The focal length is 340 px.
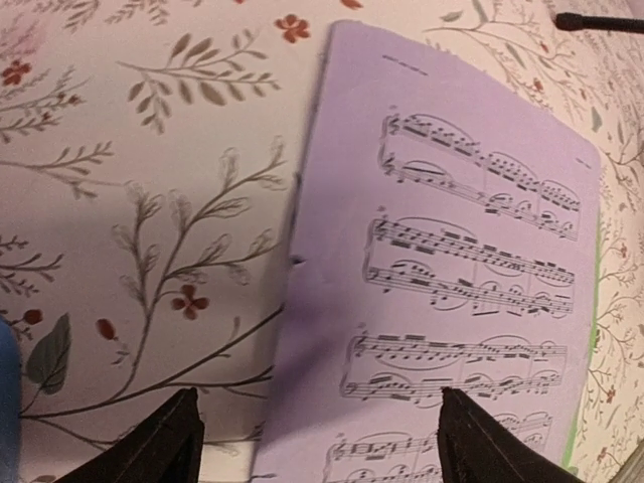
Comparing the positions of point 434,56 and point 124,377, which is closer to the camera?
point 124,377

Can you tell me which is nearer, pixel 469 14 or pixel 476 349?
pixel 476 349

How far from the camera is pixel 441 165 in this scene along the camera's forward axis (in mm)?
150

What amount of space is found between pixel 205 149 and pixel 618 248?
305 mm

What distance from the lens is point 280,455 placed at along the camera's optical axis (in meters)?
0.114

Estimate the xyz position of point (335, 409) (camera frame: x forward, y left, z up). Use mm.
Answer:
(123, -6, -68)

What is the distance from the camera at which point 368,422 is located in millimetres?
127

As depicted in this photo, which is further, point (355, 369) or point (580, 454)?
point (580, 454)

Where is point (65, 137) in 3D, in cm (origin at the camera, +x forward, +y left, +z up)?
(10.2, 9.6, 3.8)

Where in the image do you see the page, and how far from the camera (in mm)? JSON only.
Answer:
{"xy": [463, 272], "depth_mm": 148}

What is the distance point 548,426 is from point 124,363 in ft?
0.776

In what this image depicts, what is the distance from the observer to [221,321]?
11.5cm

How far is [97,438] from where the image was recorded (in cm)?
9.4

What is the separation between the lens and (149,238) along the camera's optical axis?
0.361 feet

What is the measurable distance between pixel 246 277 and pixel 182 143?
0.055m

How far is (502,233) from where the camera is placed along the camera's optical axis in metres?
0.158

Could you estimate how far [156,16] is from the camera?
117 millimetres

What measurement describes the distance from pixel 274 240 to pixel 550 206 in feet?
0.538
